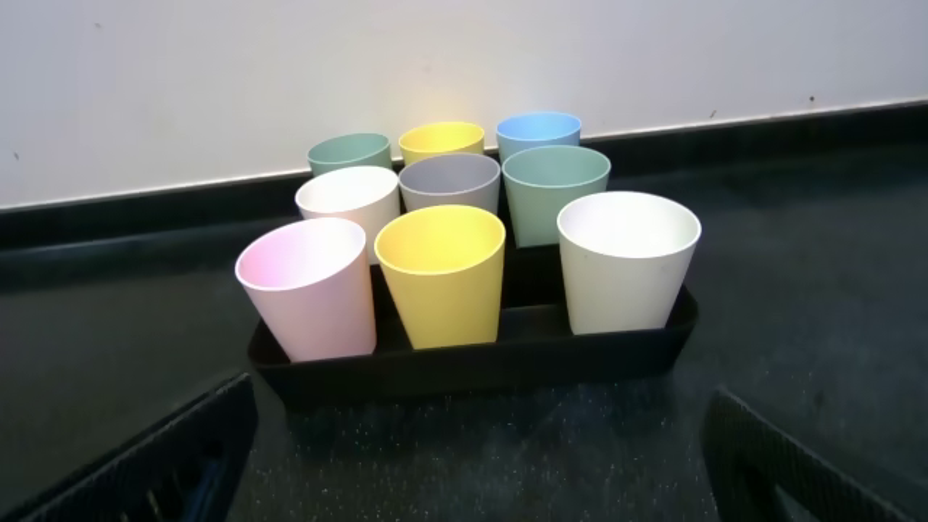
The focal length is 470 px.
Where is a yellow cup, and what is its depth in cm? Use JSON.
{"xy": [440, 244], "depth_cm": 30.8}
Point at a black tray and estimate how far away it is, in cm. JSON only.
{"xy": [537, 355], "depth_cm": 27.1}
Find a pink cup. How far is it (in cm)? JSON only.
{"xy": [300, 267], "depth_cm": 29.8}
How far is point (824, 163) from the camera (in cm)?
49.3
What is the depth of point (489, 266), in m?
0.255
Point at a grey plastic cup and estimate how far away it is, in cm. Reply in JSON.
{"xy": [453, 179], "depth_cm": 37.9}
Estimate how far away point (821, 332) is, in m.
0.301
